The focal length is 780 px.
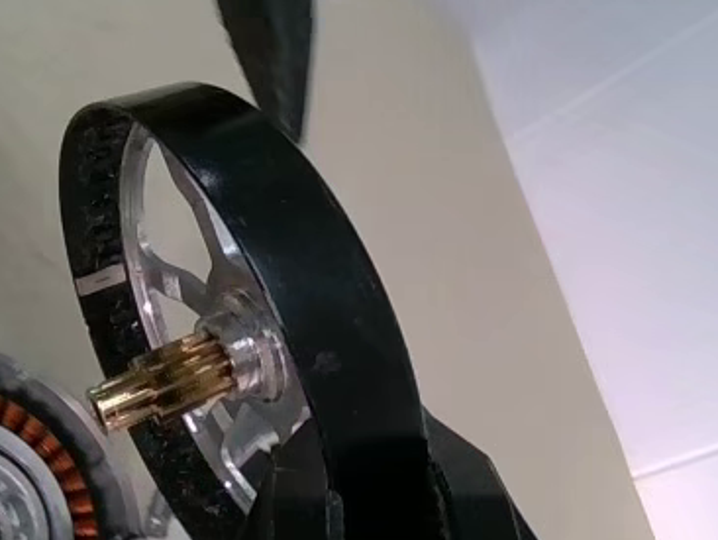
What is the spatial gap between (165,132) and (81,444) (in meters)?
0.130

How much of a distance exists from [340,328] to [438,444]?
0.056 ft

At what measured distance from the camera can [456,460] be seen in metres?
0.083

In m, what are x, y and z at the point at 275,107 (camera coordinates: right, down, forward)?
(-0.015, -0.029, 0.138)

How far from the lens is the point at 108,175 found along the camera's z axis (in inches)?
5.63

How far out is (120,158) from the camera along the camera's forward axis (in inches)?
5.47

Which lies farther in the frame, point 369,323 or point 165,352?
point 165,352

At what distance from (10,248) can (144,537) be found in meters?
0.114

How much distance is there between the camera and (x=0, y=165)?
263 mm

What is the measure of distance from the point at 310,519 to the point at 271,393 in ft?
0.158

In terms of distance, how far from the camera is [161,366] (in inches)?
4.65

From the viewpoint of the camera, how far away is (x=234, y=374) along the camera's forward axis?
117mm

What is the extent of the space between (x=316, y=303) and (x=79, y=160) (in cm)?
7.7

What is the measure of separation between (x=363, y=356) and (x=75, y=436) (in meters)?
0.139

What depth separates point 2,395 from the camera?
0.187 m

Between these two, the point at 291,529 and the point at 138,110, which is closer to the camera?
the point at 291,529

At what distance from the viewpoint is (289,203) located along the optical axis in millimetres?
88

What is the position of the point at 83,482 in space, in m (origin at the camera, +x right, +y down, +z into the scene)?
(-0.071, 0.054, 0.189)

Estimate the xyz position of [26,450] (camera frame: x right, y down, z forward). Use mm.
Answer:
(-81, 44, 179)

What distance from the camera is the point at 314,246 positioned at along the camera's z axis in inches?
3.38
